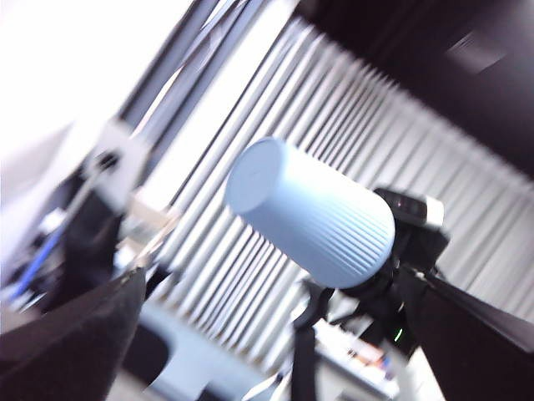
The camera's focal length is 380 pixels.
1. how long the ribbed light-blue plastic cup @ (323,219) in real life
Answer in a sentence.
The real-world length of the ribbed light-blue plastic cup @ (323,219) comes to approximately 16.1 cm.
